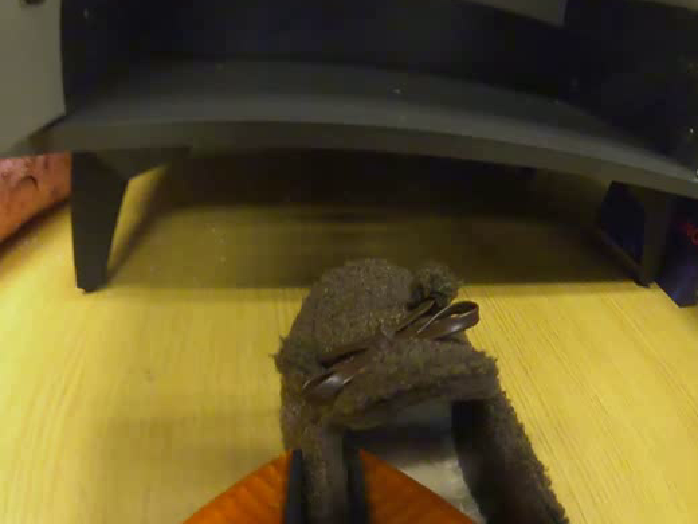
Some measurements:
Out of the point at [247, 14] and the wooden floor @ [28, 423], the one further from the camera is the point at [247, 14].
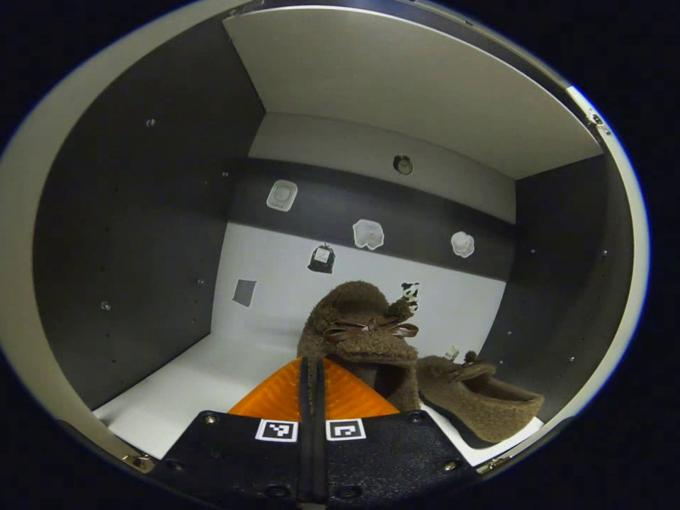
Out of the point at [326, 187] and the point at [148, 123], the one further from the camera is the point at [326, 187].
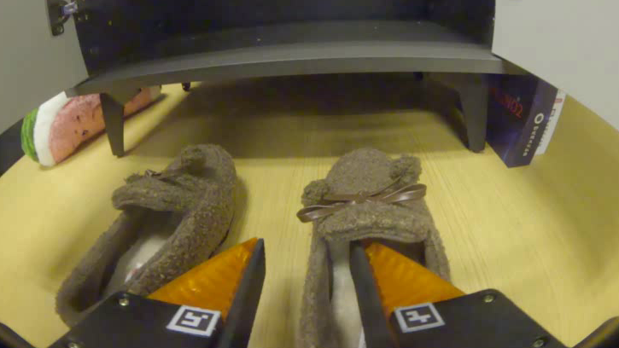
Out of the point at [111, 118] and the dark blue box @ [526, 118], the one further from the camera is the point at [111, 118].
